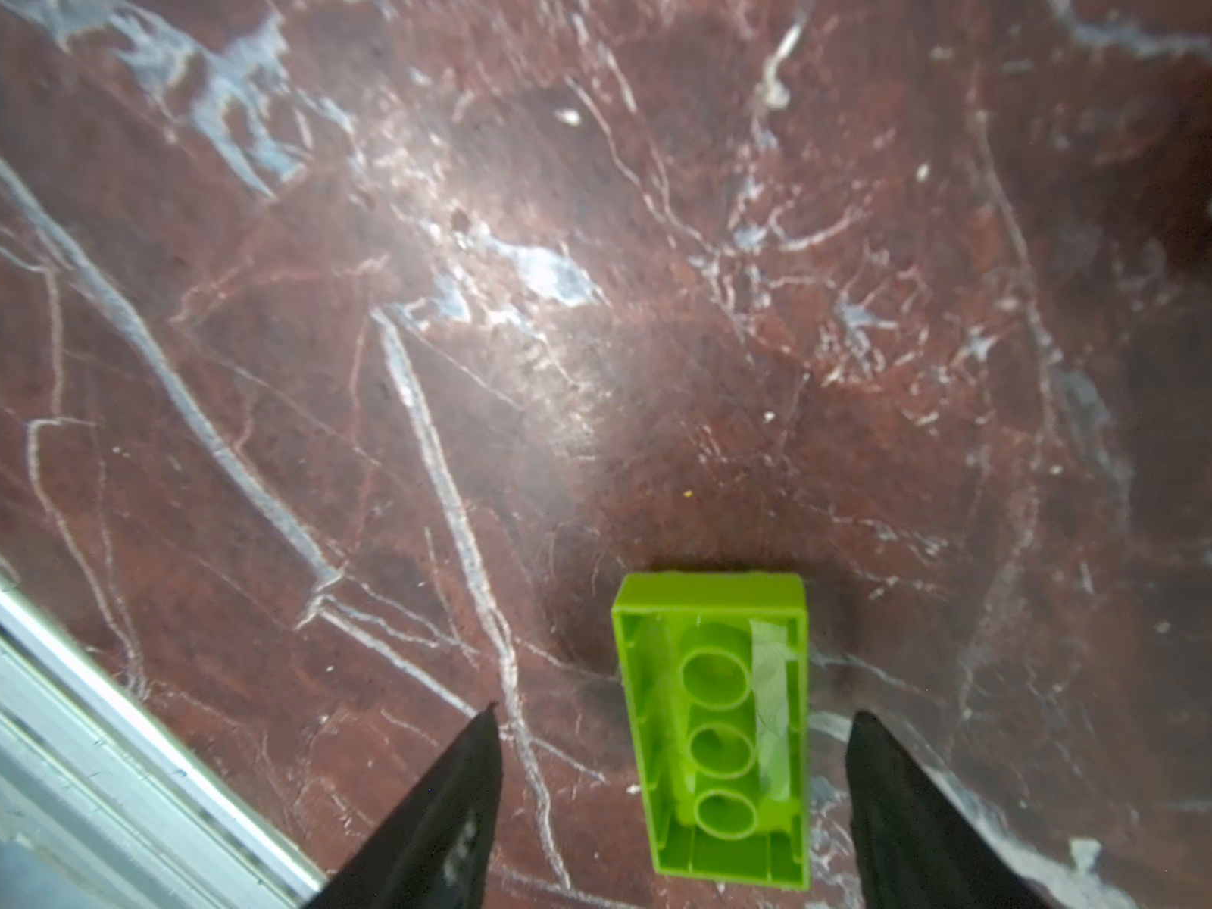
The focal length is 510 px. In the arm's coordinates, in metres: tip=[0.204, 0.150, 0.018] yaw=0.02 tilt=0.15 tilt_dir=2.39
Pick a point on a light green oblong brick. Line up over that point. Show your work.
Light green oblong brick: pixel (710, 731)
Spot straight below the gripper: (675, 723)
Error right in the image ≈ 0.007 m
Error up in the image ≈ -0.002 m
Image right, in the arm's axes = (cos(yaw), sin(yaw)) = (cos(0.02), sin(0.02)) = (1.000, 0.020)
Image up, in the arm's axes = (-sin(yaw), cos(yaw)) = (-0.020, 1.000)
Move = error right × image right + error up × image up = 0.007 × (1.000, 0.020) + (-0.002) × (-0.020, 1.000) = (0.007, -0.002) m
Goal = tip + move = (0.204, 0.150) + (0.007, -0.002) = (0.211, 0.148) m
Length of the move = √(0.007² + (-0.002)²) = 0.007 m
Already lined up (within 0.02 m)? 0.007 < 0.02, so yes
